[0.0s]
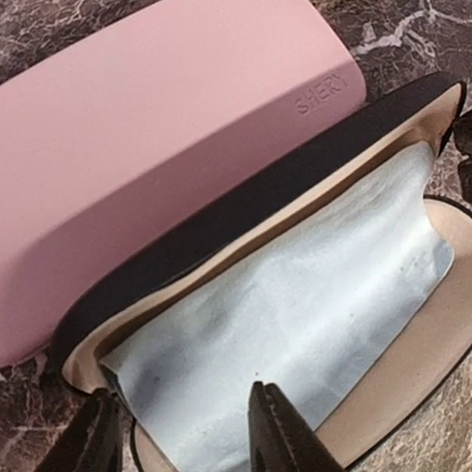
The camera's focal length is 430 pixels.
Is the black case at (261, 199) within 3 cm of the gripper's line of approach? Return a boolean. False
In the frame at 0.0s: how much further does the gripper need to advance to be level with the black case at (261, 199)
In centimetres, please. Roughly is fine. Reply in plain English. Approximately 2 cm.
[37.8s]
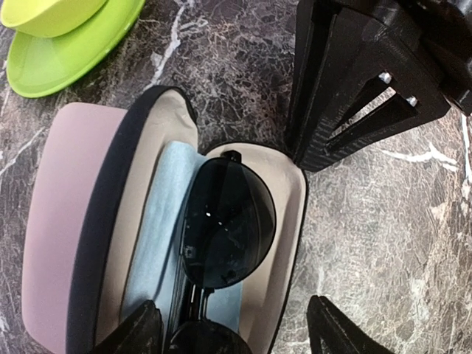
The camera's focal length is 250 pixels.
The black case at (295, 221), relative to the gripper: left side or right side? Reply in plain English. Easy: right.
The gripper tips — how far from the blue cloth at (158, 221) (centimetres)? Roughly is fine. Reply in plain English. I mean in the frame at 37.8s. I estimate 5 cm.
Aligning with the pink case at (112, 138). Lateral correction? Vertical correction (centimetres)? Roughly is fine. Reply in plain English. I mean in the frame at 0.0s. Just 2 cm left and 5 cm up.
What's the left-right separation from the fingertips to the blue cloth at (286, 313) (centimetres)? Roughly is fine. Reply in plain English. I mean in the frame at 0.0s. I'd say 3 cm right.
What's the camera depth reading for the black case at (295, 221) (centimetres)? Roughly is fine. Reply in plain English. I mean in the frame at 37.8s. It's about 13 cm away.
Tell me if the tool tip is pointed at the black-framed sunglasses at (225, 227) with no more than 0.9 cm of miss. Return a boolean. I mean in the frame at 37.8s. False
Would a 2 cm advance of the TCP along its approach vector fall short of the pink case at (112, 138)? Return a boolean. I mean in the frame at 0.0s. True
